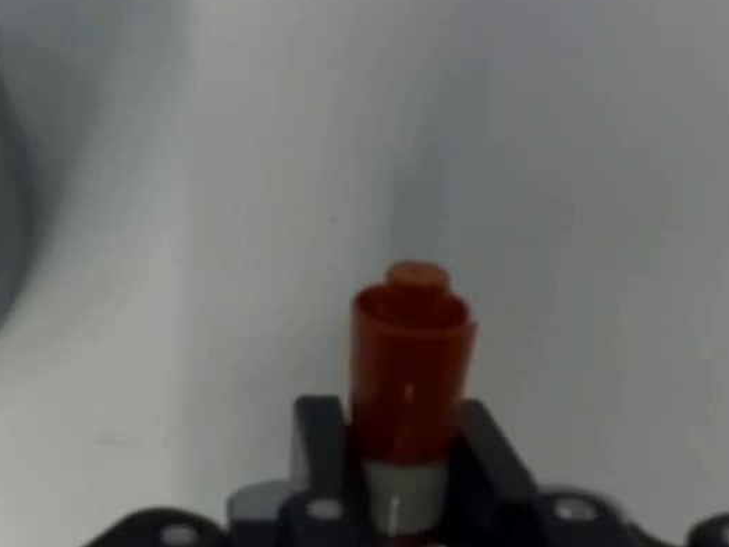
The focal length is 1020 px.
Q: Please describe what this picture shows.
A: The picture shows a red-orange cylindrical object with a pale band, resembling a marker, held between the dark jaws of a gripper above a plain whitish-grey surface.
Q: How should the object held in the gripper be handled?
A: It should be held firmly but gently around its sides so that it does not slip or become crushed.
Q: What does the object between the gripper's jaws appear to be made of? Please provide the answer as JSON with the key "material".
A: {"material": "plastic"}
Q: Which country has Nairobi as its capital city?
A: Nairobi is the capital city of Kenya.
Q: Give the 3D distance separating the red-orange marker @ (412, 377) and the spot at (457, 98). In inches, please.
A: About 3.9 inches.
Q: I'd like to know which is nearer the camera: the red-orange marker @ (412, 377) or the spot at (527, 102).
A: The red-orange marker @ (412, 377).
